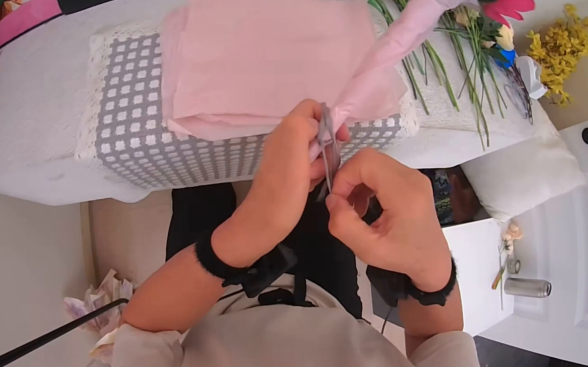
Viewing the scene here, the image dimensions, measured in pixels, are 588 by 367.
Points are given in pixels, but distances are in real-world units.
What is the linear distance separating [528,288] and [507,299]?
0.486 feet

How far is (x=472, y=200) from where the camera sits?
96.5cm

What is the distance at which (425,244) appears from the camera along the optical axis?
0.672 feet

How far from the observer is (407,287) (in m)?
0.267

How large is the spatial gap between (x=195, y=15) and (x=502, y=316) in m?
1.288

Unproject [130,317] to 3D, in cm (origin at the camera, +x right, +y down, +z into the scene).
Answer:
(-19.7, 15.4, 25.7)

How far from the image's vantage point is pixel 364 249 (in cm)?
20.6

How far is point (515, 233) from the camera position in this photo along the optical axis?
797 millimetres

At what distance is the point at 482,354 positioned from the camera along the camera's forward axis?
1529mm

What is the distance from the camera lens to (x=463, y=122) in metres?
0.401

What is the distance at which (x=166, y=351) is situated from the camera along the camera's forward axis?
9.62 inches

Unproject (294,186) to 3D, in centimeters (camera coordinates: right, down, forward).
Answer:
(0.0, 0.2, 20.3)

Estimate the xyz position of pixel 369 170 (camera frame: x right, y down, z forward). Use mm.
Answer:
(56, -10, 201)

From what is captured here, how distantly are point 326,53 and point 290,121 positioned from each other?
0.638ft

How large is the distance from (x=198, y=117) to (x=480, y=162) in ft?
2.877

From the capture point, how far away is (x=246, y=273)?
0.825 ft
